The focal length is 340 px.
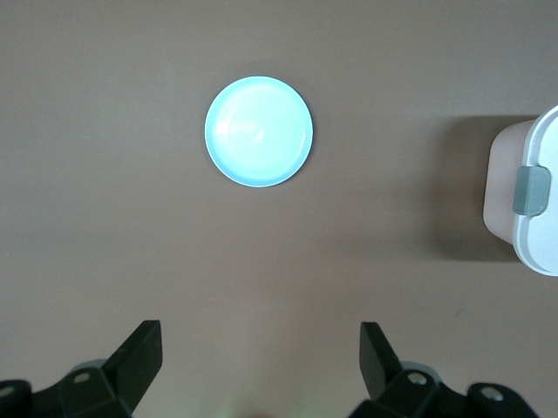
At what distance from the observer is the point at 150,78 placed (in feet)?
1.920

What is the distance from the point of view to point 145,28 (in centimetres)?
57.0

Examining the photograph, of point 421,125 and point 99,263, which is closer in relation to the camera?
point 421,125

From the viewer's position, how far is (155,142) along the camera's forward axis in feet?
1.986

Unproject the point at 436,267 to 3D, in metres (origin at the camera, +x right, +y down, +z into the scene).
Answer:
(0.287, 0.102, 0.624)

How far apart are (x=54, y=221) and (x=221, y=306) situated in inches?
14.17

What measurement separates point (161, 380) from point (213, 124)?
0.527 meters

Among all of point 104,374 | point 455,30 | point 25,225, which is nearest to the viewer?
point 104,374

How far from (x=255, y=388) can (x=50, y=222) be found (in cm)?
52.2

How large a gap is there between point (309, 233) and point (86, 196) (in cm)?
42.2

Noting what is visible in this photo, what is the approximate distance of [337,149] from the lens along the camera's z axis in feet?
1.947

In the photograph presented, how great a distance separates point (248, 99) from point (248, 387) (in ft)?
1.845

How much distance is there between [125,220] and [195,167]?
0.170m

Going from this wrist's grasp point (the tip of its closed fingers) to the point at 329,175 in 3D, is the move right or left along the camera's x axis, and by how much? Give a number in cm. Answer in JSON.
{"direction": "right", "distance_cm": 9.5}

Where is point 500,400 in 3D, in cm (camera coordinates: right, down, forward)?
(6.0, 5.2, 9.2)

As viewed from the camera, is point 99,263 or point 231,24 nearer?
point 231,24

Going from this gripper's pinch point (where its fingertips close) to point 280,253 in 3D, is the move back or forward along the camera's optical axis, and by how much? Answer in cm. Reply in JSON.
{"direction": "forward", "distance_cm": 46.9}

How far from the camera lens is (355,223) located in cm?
61.6

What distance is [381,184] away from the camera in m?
0.601

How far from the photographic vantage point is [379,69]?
1.856 feet

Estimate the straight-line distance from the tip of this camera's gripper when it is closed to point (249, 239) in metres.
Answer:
0.469

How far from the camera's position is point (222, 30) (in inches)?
22.27

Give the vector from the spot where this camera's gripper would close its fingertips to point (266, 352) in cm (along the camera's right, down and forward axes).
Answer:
(-2.0, 21.6, 50.8)

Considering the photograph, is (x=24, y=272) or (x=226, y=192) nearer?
(x=226, y=192)

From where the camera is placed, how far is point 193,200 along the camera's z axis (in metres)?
0.622

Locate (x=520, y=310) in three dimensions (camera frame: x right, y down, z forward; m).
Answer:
(0.452, 0.185, 0.632)

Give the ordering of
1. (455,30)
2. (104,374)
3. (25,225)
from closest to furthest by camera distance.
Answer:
(104,374), (455,30), (25,225)
